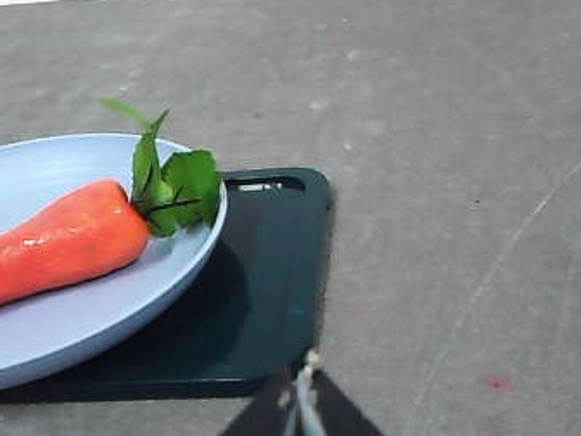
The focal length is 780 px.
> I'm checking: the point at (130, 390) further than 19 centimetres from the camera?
Yes
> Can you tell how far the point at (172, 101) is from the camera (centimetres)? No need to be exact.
54 centimetres
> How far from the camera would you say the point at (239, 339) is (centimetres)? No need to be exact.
32 centimetres
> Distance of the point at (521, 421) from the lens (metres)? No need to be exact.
0.27 metres
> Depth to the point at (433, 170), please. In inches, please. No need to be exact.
16 inches
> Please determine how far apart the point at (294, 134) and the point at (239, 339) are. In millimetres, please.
192 millimetres
